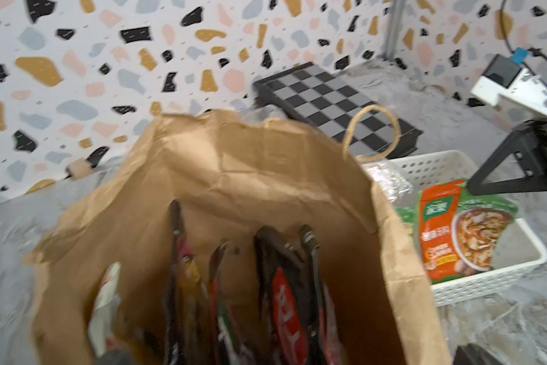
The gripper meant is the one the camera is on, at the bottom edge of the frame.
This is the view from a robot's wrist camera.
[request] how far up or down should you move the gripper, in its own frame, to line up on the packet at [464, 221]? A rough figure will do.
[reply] The up/down move of the end effector in its own frame that lines it up with the packet at [464, 221] is 143 millimeters down.
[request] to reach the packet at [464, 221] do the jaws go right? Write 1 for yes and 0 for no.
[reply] 1
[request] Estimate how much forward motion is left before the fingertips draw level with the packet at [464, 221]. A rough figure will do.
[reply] The fingertips would come level with the packet at [464, 221] after a forward move of 280 millimeters.
